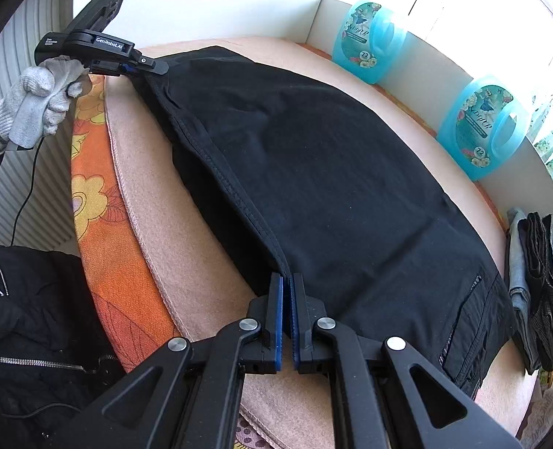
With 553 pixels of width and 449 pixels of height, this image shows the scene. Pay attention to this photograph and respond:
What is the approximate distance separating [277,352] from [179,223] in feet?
0.359

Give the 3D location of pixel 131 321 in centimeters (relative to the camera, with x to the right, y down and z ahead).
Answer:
(-8.5, 5.7, 10.3)

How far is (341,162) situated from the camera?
196 mm

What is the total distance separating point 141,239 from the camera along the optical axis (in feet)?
0.429

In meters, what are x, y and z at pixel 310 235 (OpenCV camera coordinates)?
(0.024, 0.008, 0.159)

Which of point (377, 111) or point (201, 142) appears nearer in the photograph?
point (201, 142)

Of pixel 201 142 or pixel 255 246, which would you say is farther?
pixel 201 142

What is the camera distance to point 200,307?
0.397ft

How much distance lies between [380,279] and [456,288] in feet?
0.336

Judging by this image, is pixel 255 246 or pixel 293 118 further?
pixel 293 118

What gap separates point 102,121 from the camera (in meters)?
0.180

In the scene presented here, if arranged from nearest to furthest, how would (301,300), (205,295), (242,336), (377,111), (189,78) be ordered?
(242,336) < (301,300) < (205,295) < (189,78) < (377,111)

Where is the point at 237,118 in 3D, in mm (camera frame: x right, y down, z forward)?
(-38, -103, 200)

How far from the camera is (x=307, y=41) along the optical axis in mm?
544

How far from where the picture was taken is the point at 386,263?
156 millimetres

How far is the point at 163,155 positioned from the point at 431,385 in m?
0.222

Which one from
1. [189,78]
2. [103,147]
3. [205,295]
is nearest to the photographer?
[205,295]

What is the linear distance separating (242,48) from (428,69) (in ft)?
1.389

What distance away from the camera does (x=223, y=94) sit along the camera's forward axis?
21.2cm

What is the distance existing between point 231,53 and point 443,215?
426 mm

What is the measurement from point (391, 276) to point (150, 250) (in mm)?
171

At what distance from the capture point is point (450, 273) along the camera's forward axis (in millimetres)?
167

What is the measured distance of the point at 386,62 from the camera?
37.4cm
